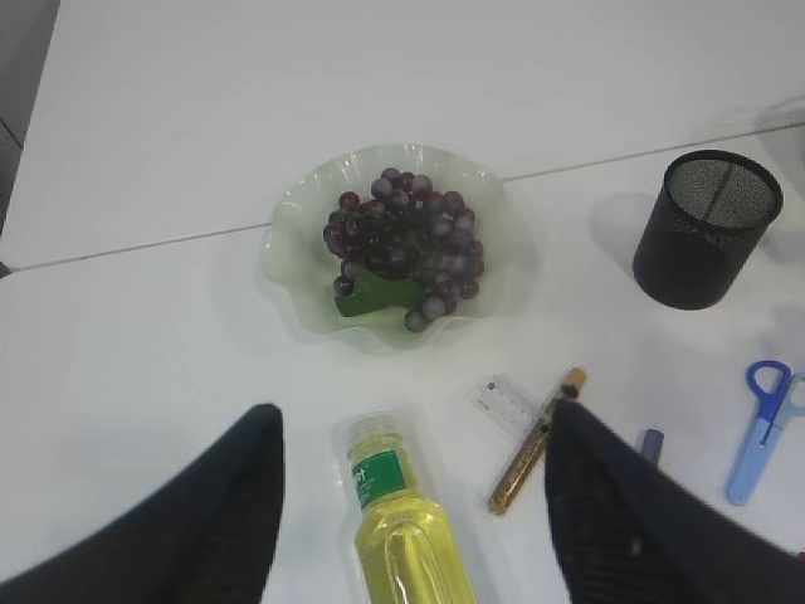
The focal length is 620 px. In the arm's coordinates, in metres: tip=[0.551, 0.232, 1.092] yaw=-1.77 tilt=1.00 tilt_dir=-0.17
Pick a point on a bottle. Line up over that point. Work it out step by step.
Bottle: pixel (411, 565)
Spot straight below the gripper: below the image
Offset right in the image ≈ -0.008 m
Offset up in the image ≈ 0.037 m
Image right, in the arm's axes = (cos(yaw), sin(yaw)) = (cos(-1.77), sin(-1.77)) = (-0.198, -0.980)
Image up, in the arm's axes = (-sin(yaw), cos(yaw)) = (0.980, -0.198)
Move = offset right · image right + offset up · image up = -0.008 · (-0.198, -0.980) + 0.037 · (0.980, -0.198) = (0.038, 0.001) m
New position = tip + move = (0.551, 0.232) + (0.038, 0.001) = (0.589, 0.233) m
Distance to move = √(0.038² + 0.001²) = 0.038 m
Lined up before the move (within 0.02 m)? 0.038 ≥ 0.02, so no
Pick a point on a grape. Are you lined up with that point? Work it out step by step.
Grape: pixel (347, 201)
Spot straight below the gripper: below the image
Offset right in the image ≈ -0.065 m
Offset up in the image ≈ 0.327 m
Image right, in the arm's axes = (cos(yaw), sin(yaw)) = (cos(-1.77), sin(-1.77)) = (-0.198, -0.980)
Image up, in the arm's axes = (-sin(yaw), cos(yaw)) = (0.980, -0.198)
Move = offset right · image right + offset up · image up = -0.065 · (-0.198, -0.980) + 0.327 · (0.980, -0.198) = (0.333, -0.001) m
New position = tip + move = (0.551, 0.232) + (0.333, -0.001) = (0.884, 0.231) m
Distance to move = √(0.333² + (-0.001)²) = 0.333 m
Lined up (within 0.02 m)? 0.333 ≥ 0.02, so no
